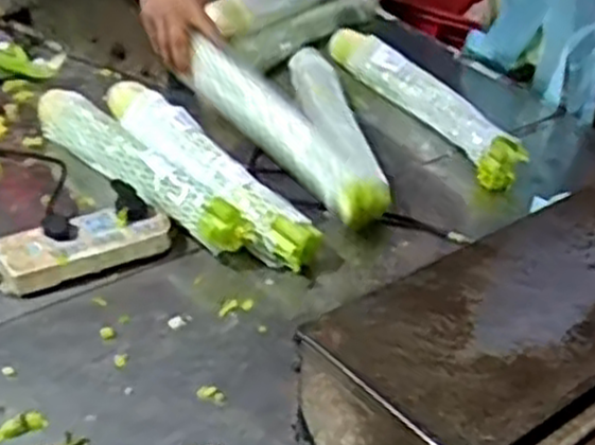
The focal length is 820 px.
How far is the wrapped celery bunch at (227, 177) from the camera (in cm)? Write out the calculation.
Edges: (111, 86), (310, 263)
True span ≈ 32.6 cm
Span in pixels = sqrt((310 - 111)^2 + (263 - 86)^2) = 266 px
Depth = focal length * true span / span in pixels = 820 * 32.6 / 266 = 100.5 cm
